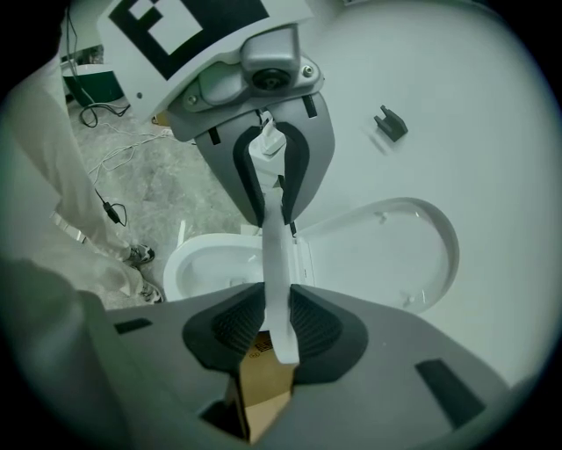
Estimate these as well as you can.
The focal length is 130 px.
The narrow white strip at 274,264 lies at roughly 123 millimetres from the camera.
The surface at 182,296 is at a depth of 316 millimetres.
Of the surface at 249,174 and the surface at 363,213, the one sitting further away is the surface at 363,213.
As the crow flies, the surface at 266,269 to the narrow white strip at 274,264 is 9 millimetres.
